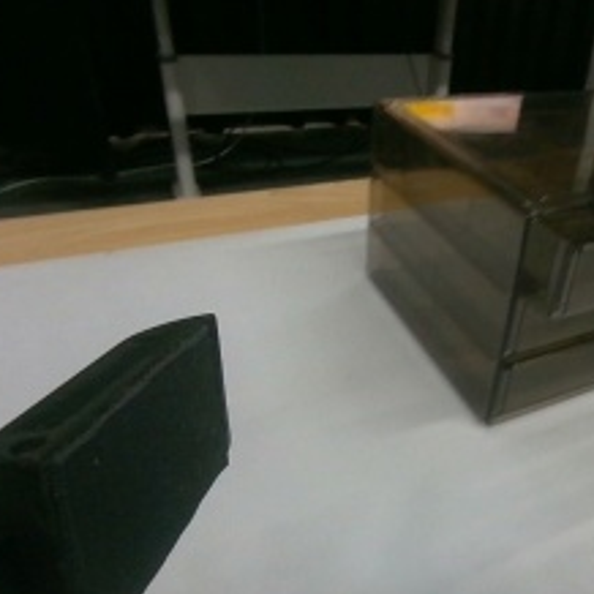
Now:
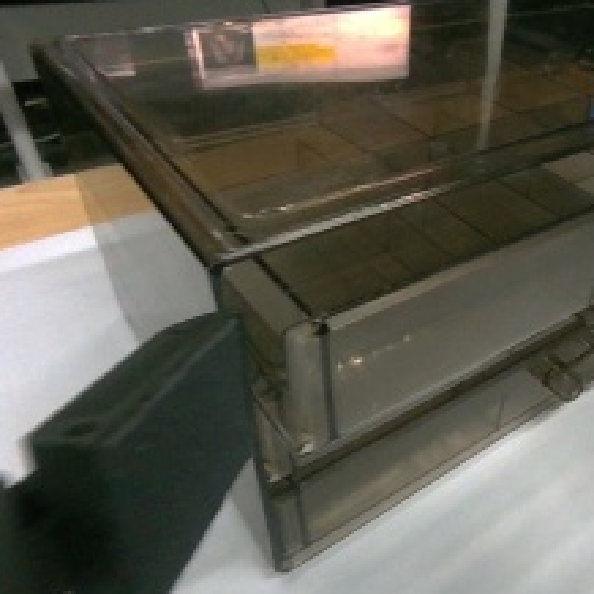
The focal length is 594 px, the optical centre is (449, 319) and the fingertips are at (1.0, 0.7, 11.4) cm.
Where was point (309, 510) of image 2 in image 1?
[511, 387]
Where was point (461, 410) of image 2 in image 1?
out of view
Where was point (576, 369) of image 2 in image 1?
out of view
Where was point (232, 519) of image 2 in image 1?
[454, 397]
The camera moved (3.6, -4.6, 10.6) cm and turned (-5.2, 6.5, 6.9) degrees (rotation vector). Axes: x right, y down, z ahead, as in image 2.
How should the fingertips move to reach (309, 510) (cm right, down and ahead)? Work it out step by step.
Match in image 1: (511, 387)
Lens distortion: small
With the camera's turn undone = (511, 387) rotated by (5.2, -6.5, -6.9) degrees = (448, 329)
Shift in y = 329 - 510 = -181 px
Pixels from centre = 329 - 319 = 10 px
Depth = (focal length * move down - pixels from centre * move ahead) / shift = (594 * (-4.6) - 10 * 10.6) / (-181) = (-2732.4 - 106) / (-181) = -2838.4 / (-181) = 15.7 cm
Right of the camera = (x - centre x) * depth / focal length = (309 - 449) * 15.7 / 594 = -3.7 cm
Down from the camera = (y - centre y) * depth / focal length = (510 - 319) * 15.7 / 594 = 5.0 cm
From the fingertips = (right, down, depth) - fingertips = (-3.7, 5.0, 15.7) - (1.0, 0.7, 11.4) = (-4.7, 4.3, 4.3) cm
Between the fingers? no
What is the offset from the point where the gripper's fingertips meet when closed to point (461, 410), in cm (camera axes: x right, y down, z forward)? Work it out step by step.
Match in image 1: out of view, so can't triangulate
Depth by eye: about 17.4 cm
Right of the camera = (x - centre x) * depth / focal length = (461 - 449) * 17.4 / 594 = 0.4 cm
Down from the camera = (y - centre y) * depth / focal length = (410 - 319) * 17.4 / 594 = 2.7 cm
From the fingertips = (right, down, depth) - fingertips = (0.4, 2.7, 17.4) - (1.0, 0.7, 11.4) = (-0.6, 2.0, 6.0) cm
Between the fingers? no
